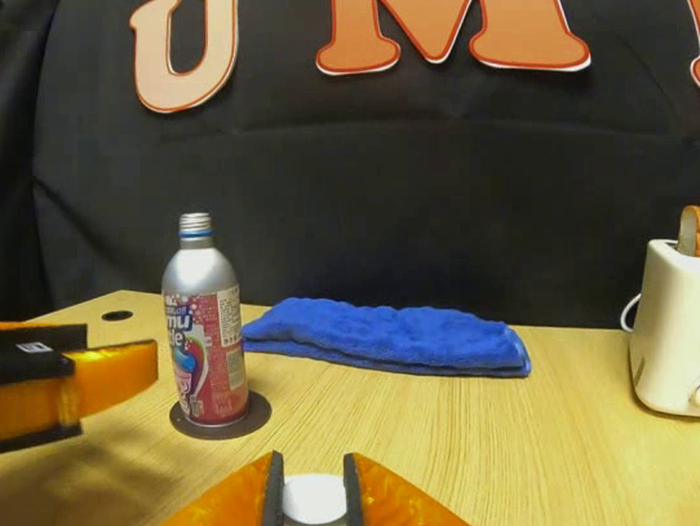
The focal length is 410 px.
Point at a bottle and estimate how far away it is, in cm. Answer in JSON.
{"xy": [198, 279], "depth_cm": 29.5}
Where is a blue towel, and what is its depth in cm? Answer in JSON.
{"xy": [428, 341], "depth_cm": 47.1}
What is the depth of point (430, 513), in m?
0.102
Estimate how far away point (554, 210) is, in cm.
46.0
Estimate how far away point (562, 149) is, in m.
0.425
